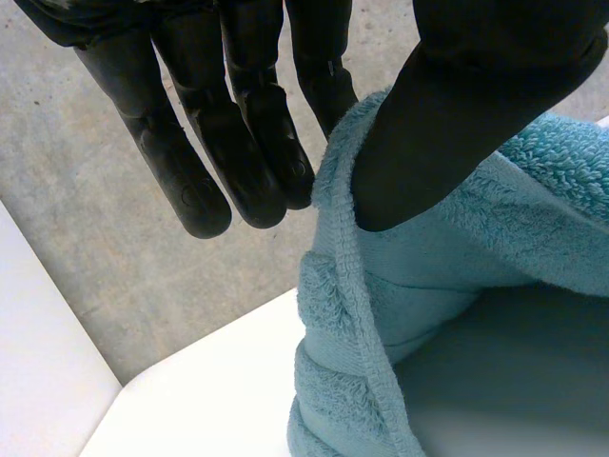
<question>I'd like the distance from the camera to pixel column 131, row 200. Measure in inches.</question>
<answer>Approximately 25 in.</answer>
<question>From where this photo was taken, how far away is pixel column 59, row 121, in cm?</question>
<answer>Approximately 60 cm.</answer>
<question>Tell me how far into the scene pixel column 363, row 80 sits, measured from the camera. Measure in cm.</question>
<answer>Approximately 66 cm.</answer>
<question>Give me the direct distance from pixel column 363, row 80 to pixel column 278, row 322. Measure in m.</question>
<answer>Approximately 0.44 m.</answer>
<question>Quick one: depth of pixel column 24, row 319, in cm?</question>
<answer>Approximately 50 cm.</answer>
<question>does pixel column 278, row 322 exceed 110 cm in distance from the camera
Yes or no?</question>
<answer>No.</answer>
